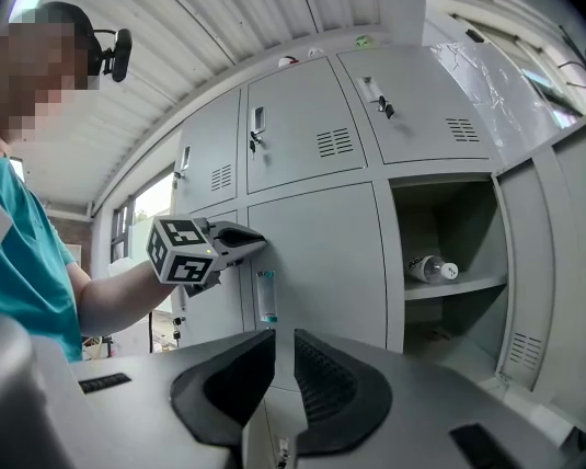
need distance the spot at pixel 339,106 to the spot at pixel 142,228
1) 290.7 cm
2) 192.9 cm
Answer:
1
Are the camera and the spot at pixel 142,228 separated by more than 100 cm?
1) Yes
2) No
Answer:
1
Of the spot at pixel 356,107 and the spot at pixel 181,215, is the latter farther from the camera?
1) No
2) Yes
Answer:
1
